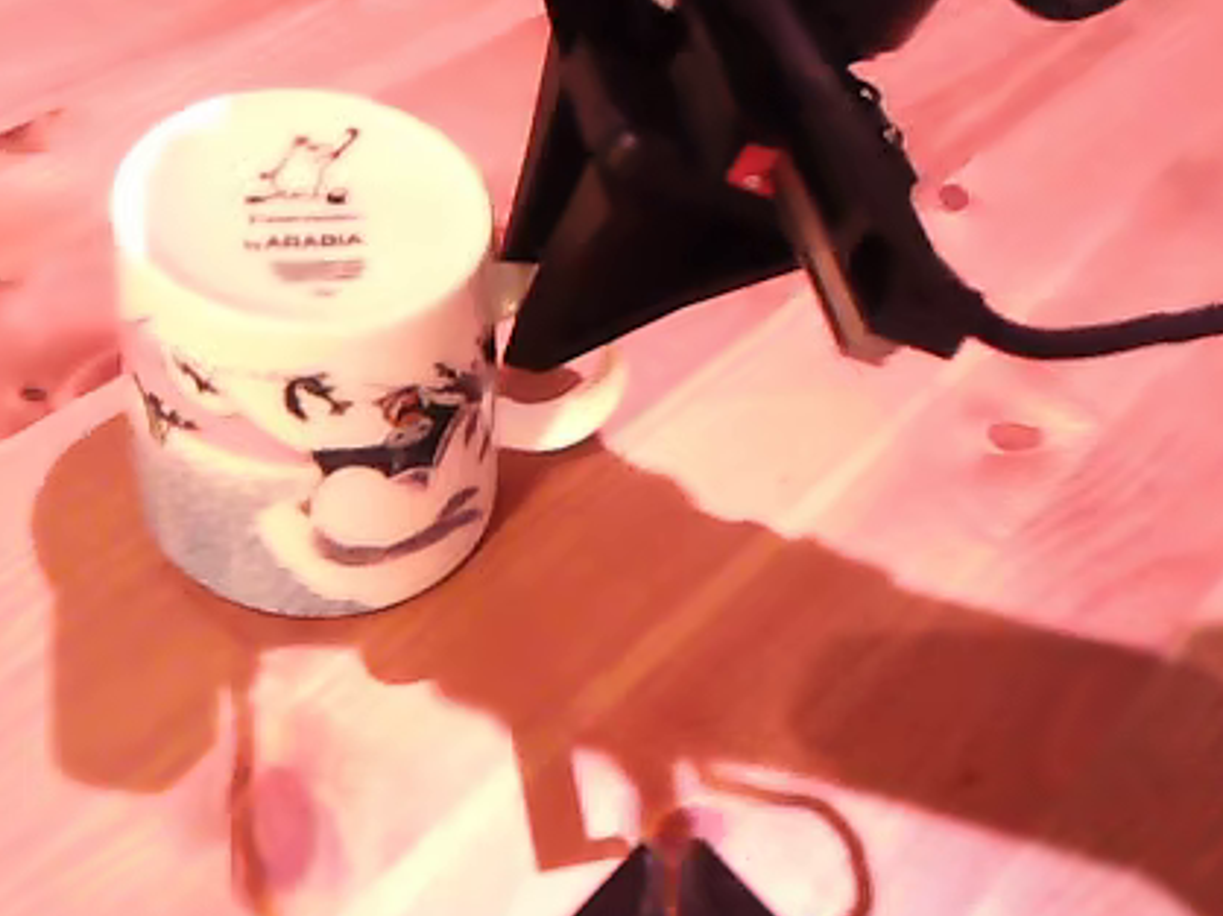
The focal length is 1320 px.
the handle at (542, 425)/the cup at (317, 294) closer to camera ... the cup
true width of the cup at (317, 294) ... 9.3 cm
